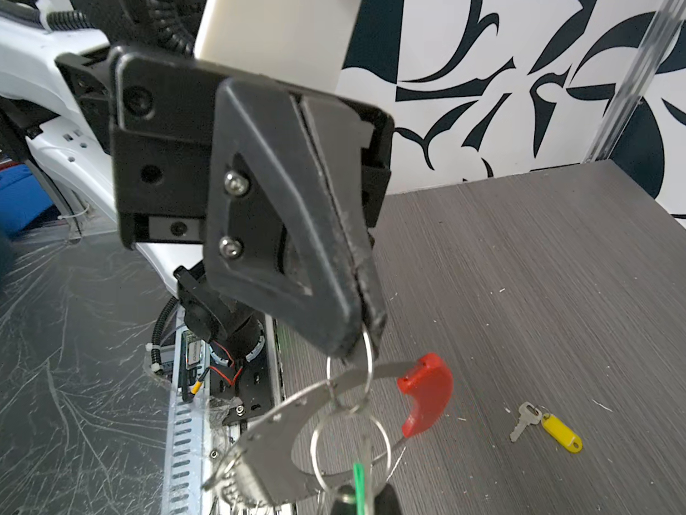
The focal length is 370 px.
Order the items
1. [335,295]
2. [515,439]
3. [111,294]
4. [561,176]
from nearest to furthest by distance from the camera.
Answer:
[335,295]
[515,439]
[111,294]
[561,176]

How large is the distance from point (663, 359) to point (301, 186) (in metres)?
0.585

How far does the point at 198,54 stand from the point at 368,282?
3.77 inches

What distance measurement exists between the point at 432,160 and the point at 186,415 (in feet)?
1.976

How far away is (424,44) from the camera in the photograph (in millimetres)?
614

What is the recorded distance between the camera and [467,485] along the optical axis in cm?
37.2

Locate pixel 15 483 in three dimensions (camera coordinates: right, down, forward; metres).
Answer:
(-0.338, 0.220, 0.389)

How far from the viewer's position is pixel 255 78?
0.127 meters

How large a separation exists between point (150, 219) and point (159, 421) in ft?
1.210

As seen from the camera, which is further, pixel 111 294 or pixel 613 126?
pixel 613 126

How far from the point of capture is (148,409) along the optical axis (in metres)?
0.438

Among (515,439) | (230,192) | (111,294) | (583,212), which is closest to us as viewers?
(230,192)

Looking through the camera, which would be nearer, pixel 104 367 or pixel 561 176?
pixel 104 367

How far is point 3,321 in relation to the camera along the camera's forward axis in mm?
527

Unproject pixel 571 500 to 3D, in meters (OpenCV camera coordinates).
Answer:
(0.239, 0.238, 0.358)

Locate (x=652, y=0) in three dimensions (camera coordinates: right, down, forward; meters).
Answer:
(0.523, -0.402, 0.636)

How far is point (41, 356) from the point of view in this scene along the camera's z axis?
1.609 ft

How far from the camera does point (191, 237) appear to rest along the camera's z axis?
0.153 m

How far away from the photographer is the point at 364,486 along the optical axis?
3.26 inches

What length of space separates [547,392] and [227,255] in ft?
1.488

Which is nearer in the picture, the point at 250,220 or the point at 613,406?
the point at 250,220

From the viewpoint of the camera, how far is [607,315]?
0.510 m

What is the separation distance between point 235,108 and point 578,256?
634 mm
